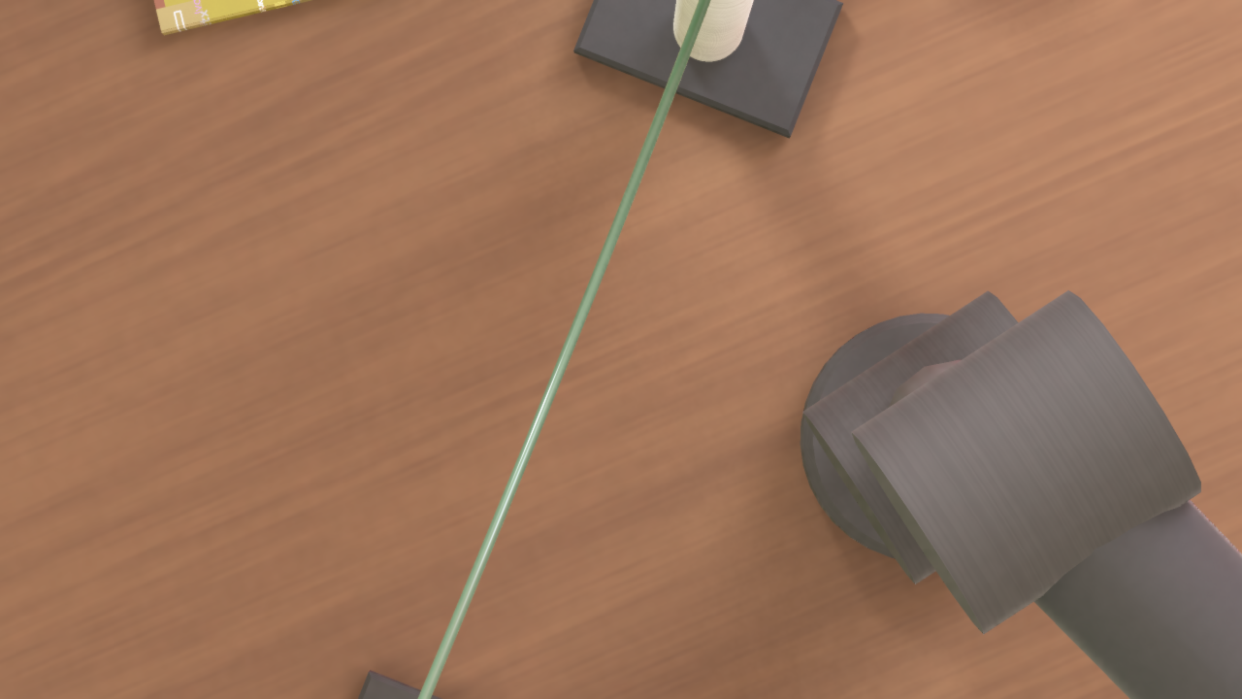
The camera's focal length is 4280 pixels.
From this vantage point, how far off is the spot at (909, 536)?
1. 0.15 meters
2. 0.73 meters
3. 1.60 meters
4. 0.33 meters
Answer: 3. 1.60 meters
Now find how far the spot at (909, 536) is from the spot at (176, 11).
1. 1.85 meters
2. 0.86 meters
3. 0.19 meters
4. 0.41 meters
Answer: 4. 0.41 meters
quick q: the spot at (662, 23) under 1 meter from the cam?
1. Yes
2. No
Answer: 2. No
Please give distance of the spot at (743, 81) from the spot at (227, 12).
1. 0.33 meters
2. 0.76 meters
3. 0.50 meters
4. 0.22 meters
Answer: 4. 0.22 meters
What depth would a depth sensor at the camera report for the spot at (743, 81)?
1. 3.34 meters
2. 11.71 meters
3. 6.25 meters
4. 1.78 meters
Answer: 4. 1.78 meters
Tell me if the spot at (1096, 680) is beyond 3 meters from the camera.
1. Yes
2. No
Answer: 2. No
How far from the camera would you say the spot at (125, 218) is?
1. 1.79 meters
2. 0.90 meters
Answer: 1. 1.79 meters
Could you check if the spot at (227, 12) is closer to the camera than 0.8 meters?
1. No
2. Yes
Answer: 1. No
